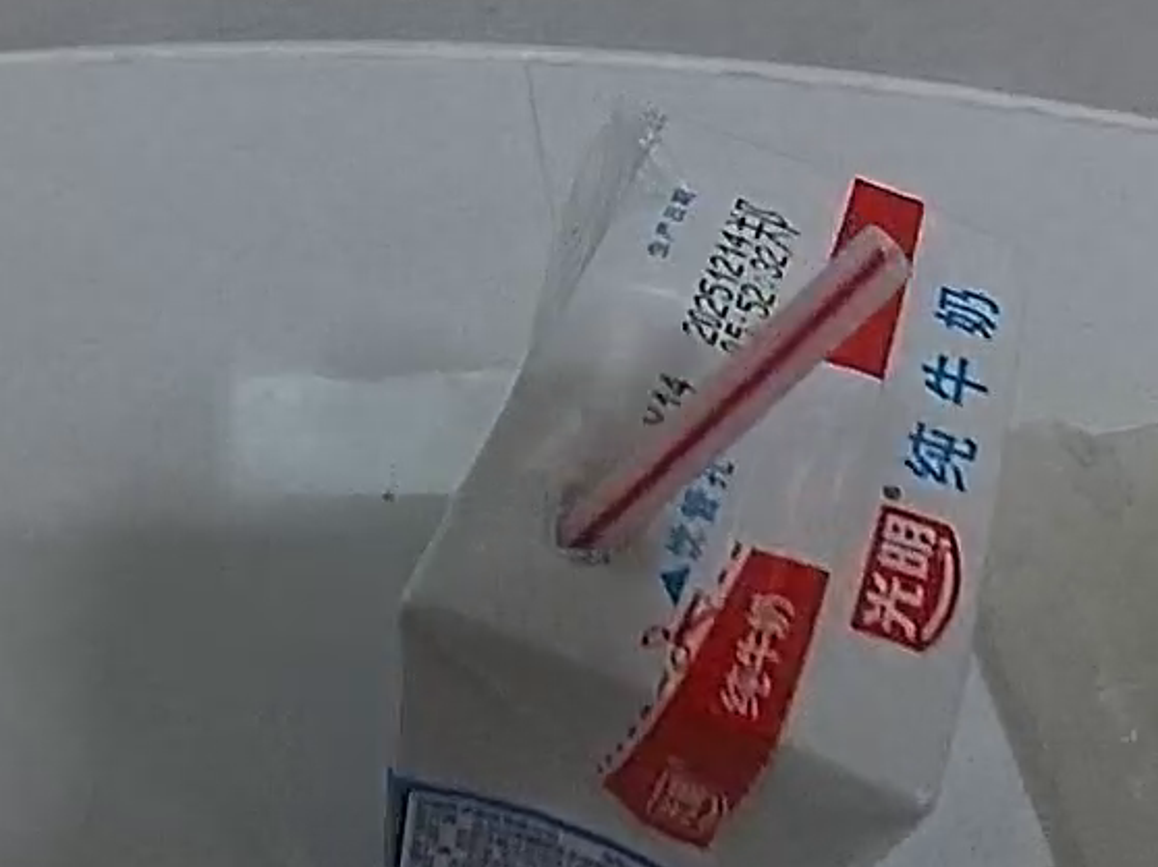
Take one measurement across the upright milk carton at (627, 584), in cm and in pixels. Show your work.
Actual span ≈ 4.0 cm
Opposite edges: (445, 512), (955, 716)
Span in pixels = √((955 - 445)² + (716 - 512)²) = 549 px
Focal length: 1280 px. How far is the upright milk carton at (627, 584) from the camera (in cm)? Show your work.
Depth = focal length × actual span / span in pixels = 1280 × 4.0 / 549 = 9.3 cm
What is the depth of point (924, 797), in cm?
8.5
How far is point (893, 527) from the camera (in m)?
0.095
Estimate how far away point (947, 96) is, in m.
0.309
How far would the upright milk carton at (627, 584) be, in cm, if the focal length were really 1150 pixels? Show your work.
Depth = focal length × actual span / span in pixels = 1150 × 4.0 / 549 = 8.4 cm
